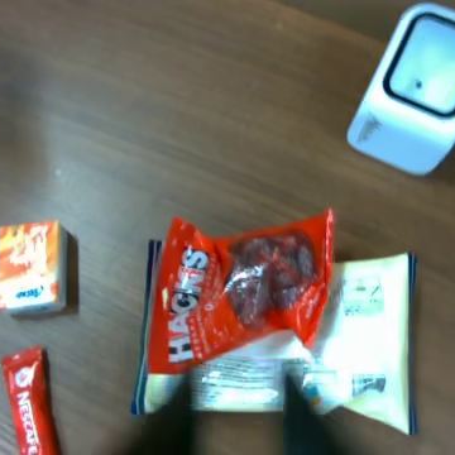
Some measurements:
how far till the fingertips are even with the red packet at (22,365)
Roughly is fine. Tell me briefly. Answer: Roughly 0.18 m.
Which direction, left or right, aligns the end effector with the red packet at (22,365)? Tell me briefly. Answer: Hmm, left.
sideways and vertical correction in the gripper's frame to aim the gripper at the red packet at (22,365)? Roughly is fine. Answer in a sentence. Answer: Move 0.18 m to the left and 0.17 m down.
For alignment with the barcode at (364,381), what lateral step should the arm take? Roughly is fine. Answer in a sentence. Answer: That's 0.09 m to the right.
